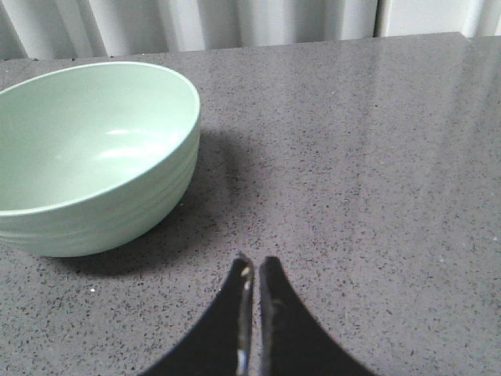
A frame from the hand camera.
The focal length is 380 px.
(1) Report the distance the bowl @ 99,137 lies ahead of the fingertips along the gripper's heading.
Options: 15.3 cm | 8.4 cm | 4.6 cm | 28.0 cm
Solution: 28.0 cm
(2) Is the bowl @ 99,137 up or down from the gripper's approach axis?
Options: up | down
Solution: down
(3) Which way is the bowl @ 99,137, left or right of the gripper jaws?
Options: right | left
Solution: left
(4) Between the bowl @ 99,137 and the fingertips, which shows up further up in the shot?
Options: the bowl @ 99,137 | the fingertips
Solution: the bowl @ 99,137
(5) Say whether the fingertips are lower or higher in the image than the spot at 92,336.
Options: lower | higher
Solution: higher
